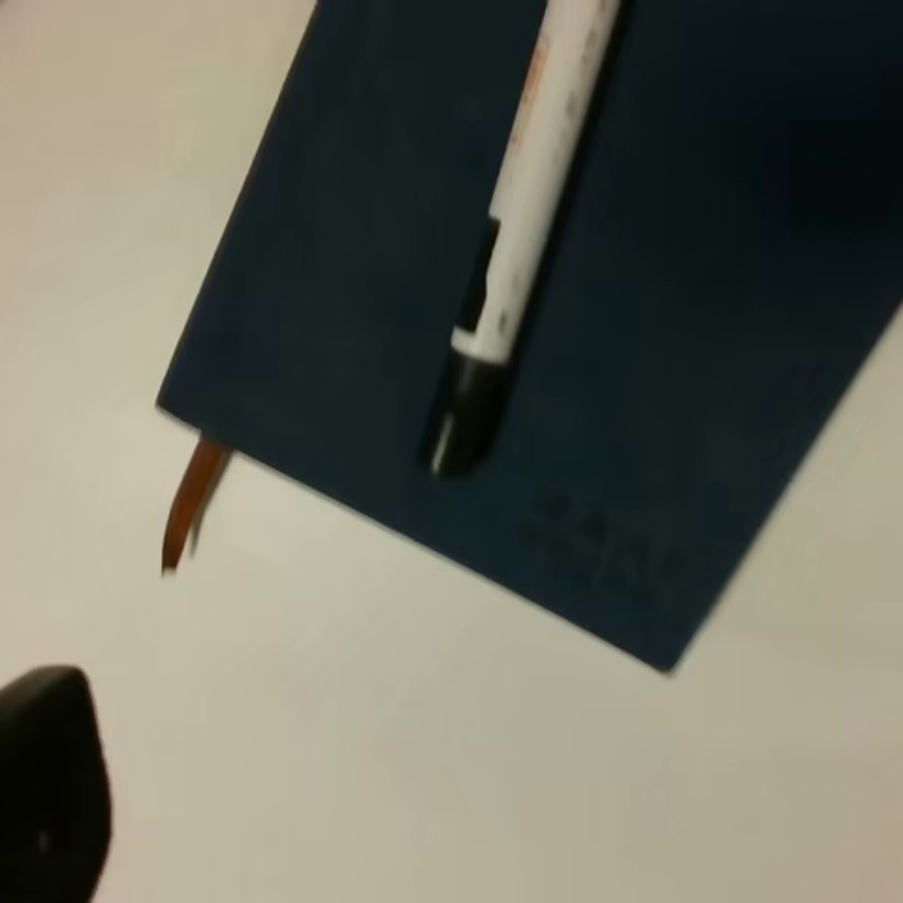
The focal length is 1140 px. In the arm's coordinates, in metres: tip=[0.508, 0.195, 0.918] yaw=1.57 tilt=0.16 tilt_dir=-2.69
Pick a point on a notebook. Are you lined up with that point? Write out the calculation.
Notebook: at (708, 318)
Spot straight below the gripper: (585, 403)
Offset right in the picture: about 0.029 m
Offset up in the picture: about 0.021 m
Picture right, in the arm's axes = (cos(yaw), sin(yaw)) = (cos(1.57), sin(1.57)) = (0.001, 1.000)
Picture up, in the arm's axes = (-sin(yaw), cos(yaw)) = (-1.000, 0.001)
Move = offset right * picture right + offset up * picture up = 0.029 * (0.001, 1.000) + 0.021 * (-1.000, 0.001) = (-0.021, 0.029) m
Target = tip + move = (0.508, 0.195) + (-0.021, 0.029) = (0.487, 0.224) m
Distance to move = sqrt((-0.021)^2 + 0.029^2) = 0.036 m
Lined up (within 0.02 m)? 0.036 >= 0.02, so no
